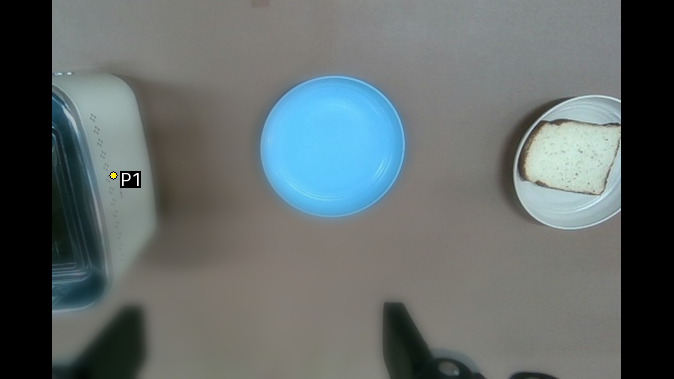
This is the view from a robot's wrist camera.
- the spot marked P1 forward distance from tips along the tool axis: 11.0 inches
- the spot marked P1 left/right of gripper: left
